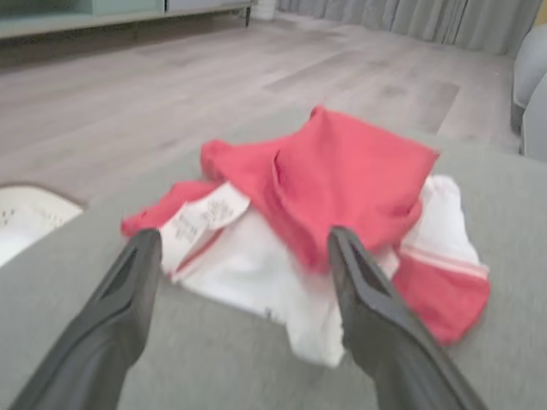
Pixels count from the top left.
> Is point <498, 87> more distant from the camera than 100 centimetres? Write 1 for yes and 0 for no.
1
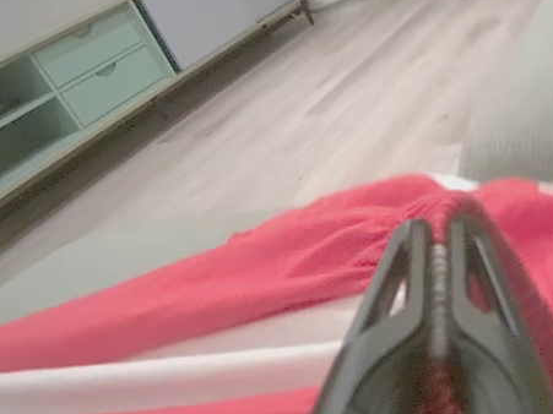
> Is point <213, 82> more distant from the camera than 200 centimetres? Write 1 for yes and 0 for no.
1
